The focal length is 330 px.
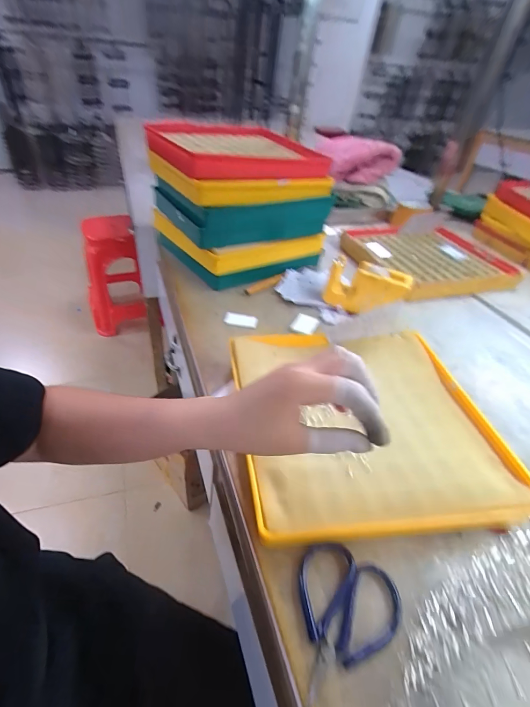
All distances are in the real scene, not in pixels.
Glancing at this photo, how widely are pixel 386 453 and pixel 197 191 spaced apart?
18.59 inches

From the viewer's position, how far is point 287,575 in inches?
10.50

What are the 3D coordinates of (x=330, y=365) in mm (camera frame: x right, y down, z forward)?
(45, 11, 249)

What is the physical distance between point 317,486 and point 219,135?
75.4 centimetres

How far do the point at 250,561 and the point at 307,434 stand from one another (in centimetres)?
14.2

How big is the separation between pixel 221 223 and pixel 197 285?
0.411 ft

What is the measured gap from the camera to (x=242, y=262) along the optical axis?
0.614 meters

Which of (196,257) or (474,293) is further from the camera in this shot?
(474,293)

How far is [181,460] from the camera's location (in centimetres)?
88.7

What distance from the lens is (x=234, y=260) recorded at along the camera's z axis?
605 mm

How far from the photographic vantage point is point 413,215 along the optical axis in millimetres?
943

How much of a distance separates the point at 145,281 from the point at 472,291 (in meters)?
0.777

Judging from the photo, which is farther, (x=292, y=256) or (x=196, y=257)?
(x=292, y=256)

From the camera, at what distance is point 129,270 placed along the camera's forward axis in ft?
5.932

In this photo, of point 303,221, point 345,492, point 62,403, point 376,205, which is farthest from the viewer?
point 376,205

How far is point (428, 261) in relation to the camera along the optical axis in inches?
32.77

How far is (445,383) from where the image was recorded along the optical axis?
1.422 feet

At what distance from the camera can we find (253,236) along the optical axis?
0.635 metres

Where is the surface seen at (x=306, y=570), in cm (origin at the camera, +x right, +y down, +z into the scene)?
(3.5, 18.9, 27.0)

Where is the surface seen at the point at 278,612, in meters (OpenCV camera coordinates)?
(0.010, 0.209, 0.243)

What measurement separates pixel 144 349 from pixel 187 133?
4.207 feet

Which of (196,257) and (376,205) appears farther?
(376,205)

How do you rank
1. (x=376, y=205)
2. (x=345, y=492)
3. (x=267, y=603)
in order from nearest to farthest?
1. (x=267, y=603)
2. (x=345, y=492)
3. (x=376, y=205)
